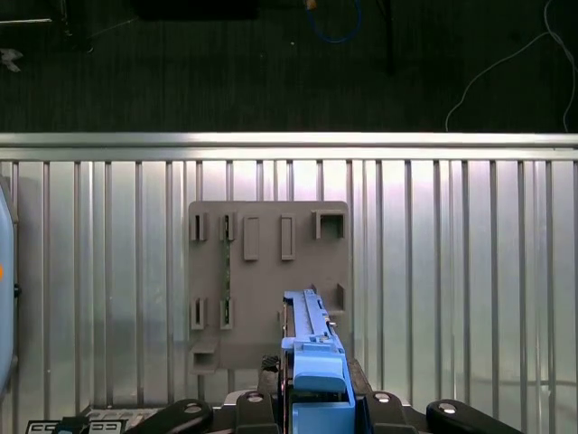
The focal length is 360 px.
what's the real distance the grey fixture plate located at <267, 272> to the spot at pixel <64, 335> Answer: 0.28 m
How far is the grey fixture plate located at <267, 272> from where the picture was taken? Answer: 0.46 m
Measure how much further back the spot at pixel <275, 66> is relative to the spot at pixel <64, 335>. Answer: 0.83 m
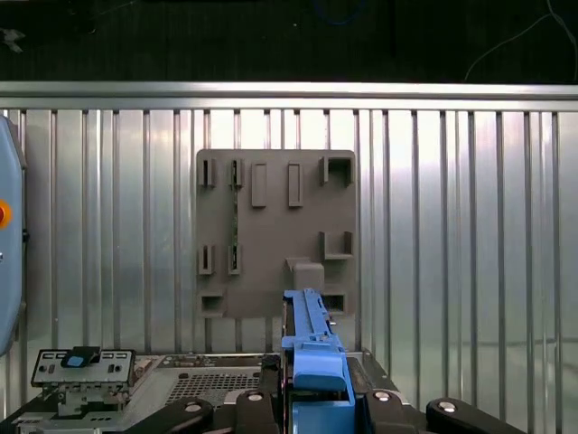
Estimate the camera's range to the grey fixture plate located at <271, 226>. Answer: 0.46 m
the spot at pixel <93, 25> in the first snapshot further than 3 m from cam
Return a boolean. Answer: False
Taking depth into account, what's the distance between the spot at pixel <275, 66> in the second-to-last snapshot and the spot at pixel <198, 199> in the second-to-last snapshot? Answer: 0.98 m
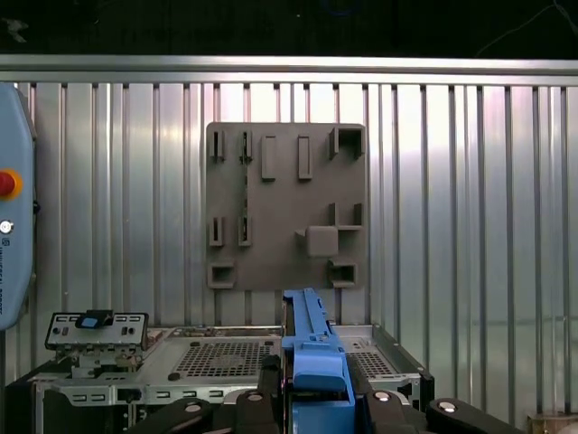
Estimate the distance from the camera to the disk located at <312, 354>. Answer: 0.13 m
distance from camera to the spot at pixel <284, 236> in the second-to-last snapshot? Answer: 0.46 m
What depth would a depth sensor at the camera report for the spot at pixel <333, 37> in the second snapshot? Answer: 1.29 m
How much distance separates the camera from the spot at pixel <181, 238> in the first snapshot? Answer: 0.47 m
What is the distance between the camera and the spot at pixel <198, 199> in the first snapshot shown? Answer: 0.47 m
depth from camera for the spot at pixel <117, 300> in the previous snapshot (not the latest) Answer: 0.46 m
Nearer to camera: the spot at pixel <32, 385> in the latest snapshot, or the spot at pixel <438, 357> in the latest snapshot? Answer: The spot at pixel <32, 385> in the latest snapshot
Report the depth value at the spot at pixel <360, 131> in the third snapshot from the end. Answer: 1.30 m
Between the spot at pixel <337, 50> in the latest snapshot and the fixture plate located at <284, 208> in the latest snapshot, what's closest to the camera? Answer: The fixture plate located at <284, 208> in the latest snapshot
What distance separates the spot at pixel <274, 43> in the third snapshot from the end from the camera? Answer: 1.29 m
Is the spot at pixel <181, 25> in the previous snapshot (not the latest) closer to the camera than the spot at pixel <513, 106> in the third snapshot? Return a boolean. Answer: False
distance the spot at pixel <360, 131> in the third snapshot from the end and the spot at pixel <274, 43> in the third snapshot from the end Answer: 0.45 m
